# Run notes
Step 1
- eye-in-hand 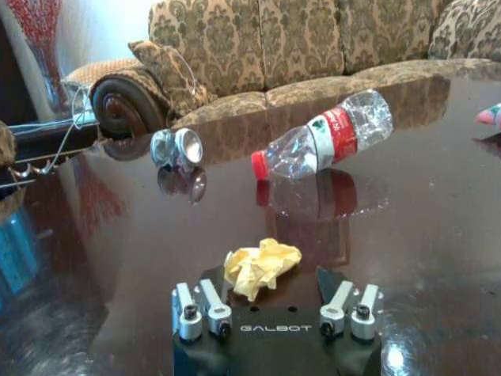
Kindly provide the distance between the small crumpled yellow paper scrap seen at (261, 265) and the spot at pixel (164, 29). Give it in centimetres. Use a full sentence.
The spot at pixel (164, 29) lies at a distance from the small crumpled yellow paper scrap seen at (261, 265) of about 178 cm.
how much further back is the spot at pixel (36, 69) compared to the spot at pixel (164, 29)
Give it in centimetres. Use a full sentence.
The spot at pixel (36, 69) sits deeper in the scene than the spot at pixel (164, 29), by 40 cm.
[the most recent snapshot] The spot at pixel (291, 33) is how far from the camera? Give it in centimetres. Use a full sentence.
The spot at pixel (291, 33) lies at roughly 166 cm from the camera.
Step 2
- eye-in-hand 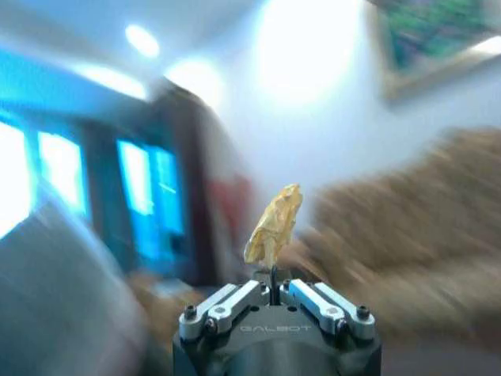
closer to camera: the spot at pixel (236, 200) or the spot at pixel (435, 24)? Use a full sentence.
When the spot at pixel (236, 200) and the spot at pixel (435, 24) are compared by distance to the camera, the closer is the spot at pixel (435, 24).
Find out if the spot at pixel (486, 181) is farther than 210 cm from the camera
No
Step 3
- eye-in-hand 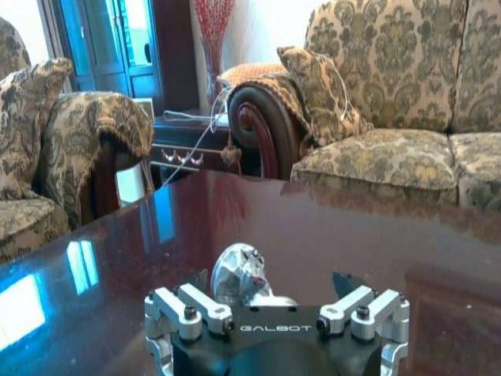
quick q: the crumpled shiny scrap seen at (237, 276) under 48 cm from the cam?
Yes
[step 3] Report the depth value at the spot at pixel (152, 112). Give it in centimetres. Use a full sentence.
From where the picture was taken, the spot at pixel (152, 112) is about 193 cm away.
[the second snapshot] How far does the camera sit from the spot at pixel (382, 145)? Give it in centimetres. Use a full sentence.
The spot at pixel (382, 145) sits 196 cm from the camera.
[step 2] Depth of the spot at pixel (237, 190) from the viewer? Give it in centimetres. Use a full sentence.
The photo places the spot at pixel (237, 190) at a depth of 254 cm.
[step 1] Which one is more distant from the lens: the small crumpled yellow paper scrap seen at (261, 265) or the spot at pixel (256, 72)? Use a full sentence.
Of the pair the small crumpled yellow paper scrap seen at (261, 265) and the spot at pixel (256, 72), the one farther out is the spot at pixel (256, 72).
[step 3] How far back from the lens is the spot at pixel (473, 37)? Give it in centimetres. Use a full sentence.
The photo places the spot at pixel (473, 37) at a depth of 108 cm.
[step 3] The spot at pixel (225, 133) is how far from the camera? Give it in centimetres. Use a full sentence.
In camera coordinates, the spot at pixel (225, 133) has a depth of 122 cm.
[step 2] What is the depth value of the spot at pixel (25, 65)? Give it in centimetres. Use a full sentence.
The spot at pixel (25, 65) appears at a camera distance of 231 cm.
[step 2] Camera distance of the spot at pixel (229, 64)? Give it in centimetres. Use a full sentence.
Measured from the camera, the spot at pixel (229, 64) is 269 cm away.
